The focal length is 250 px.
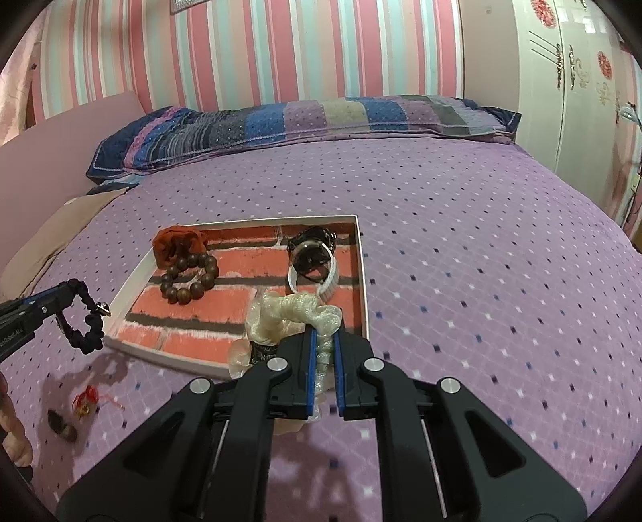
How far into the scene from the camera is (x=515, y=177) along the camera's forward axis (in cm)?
55.8

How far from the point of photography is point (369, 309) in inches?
10.70

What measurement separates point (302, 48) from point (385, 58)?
0.523 meters

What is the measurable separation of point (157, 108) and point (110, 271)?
1.634 metres

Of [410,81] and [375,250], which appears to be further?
[410,81]

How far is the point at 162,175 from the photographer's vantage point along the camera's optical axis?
2.749 feet

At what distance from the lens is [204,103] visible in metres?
1.321

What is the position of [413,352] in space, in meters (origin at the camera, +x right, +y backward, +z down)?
(0.092, -0.221, 0.097)

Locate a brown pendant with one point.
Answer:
[61,423]

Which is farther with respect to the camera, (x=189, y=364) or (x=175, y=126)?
(x=175, y=126)

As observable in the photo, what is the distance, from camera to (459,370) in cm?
19.5

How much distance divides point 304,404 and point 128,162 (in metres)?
1.390

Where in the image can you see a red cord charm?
(86, 402)

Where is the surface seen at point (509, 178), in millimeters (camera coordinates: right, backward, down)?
(562, -551, -228)

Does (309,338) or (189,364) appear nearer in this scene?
(309,338)

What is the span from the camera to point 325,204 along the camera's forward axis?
0.467 m

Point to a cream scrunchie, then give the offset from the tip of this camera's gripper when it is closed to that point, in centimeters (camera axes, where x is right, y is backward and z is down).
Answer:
(289, 311), offset (-1.6, 1.4, -1.0)

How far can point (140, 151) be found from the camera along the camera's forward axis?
921 millimetres

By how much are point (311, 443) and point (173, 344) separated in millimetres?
193

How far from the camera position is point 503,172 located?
0.586m
